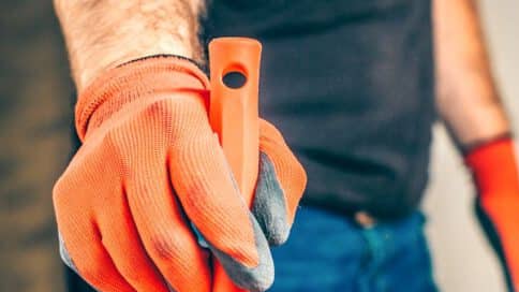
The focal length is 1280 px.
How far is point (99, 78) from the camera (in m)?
0.674
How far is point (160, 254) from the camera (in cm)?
62.5
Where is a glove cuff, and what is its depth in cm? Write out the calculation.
Position in the image: (135, 87)
Edges: (74, 108), (197, 66)
Apparent size = √((197 - 74)² + (108 - 66)²) = 130 px
Real size ≈ 6.8 cm
Depth = focal length · real size / apparent size = 1280 · 6.8 / 130 = 67.0 cm
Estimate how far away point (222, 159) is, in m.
0.625
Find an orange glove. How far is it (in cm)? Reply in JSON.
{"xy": [166, 192], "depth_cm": 62.2}
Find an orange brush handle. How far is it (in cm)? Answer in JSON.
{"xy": [236, 147], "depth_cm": 63.7}
